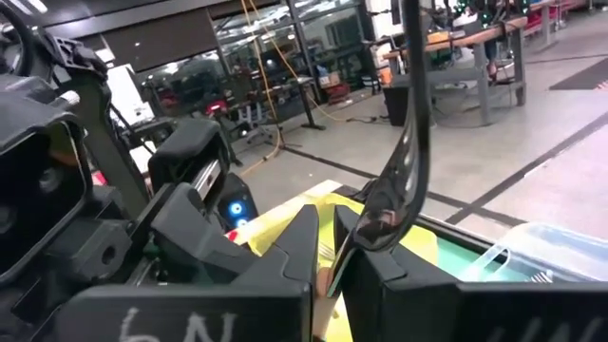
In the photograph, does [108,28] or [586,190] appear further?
[108,28]

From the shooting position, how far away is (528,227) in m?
0.34

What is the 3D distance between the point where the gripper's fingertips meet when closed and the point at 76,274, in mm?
97

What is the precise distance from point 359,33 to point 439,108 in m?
2.07

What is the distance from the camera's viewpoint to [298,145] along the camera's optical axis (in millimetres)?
4392

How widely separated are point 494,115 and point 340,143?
1.68 metres

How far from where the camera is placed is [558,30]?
4.83 meters

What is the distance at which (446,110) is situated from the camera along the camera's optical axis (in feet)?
11.72

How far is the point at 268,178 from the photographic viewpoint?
3582mm

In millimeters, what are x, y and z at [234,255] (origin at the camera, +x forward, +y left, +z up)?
(135, 30, -37)

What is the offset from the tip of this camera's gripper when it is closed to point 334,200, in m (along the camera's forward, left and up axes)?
(0.494, -0.052, -0.043)

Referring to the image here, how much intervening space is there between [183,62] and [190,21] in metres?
0.58

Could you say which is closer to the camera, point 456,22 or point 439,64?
point 456,22

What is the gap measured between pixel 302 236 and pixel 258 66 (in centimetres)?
472.3

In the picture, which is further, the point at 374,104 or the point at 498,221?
the point at 374,104

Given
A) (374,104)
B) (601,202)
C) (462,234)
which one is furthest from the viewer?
(374,104)

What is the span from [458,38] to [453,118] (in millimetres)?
869

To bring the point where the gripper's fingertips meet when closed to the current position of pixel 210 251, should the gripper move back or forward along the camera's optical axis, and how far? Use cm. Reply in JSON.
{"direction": "forward", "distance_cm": 2.2}

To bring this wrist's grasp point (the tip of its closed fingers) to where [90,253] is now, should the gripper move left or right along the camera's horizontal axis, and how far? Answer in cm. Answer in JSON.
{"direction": "left", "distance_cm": 9.2}

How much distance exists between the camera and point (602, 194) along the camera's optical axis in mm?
1664

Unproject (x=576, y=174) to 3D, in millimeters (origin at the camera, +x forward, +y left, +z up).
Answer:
(1883, -1683, -31)

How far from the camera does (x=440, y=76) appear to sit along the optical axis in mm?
3251

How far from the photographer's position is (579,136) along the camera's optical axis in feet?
7.43

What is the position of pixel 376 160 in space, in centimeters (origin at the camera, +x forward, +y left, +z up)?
(305.5, -72.9, 9.2)

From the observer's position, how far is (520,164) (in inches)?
85.78

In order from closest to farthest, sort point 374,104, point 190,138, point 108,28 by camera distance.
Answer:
point 190,138 < point 108,28 < point 374,104

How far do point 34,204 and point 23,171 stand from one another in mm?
14
